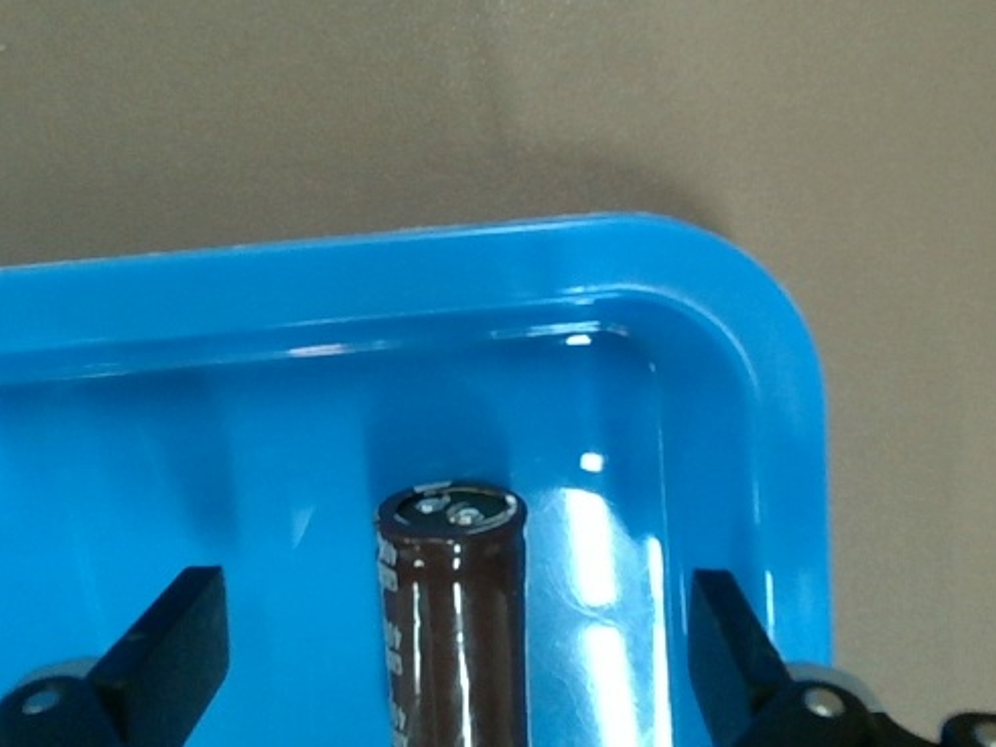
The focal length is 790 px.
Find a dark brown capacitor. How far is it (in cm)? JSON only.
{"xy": [449, 534], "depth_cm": 14.2}
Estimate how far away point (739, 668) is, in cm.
11.9
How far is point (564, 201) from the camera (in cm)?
16.3
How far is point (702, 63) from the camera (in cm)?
16.0
